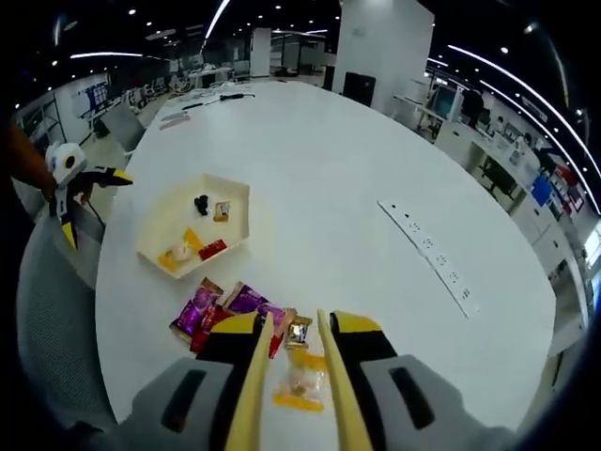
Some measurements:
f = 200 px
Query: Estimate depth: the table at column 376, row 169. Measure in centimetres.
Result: 47
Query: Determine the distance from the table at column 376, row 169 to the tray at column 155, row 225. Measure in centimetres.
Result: 51
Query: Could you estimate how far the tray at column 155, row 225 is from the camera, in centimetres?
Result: 28
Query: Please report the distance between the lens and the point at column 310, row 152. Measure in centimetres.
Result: 49
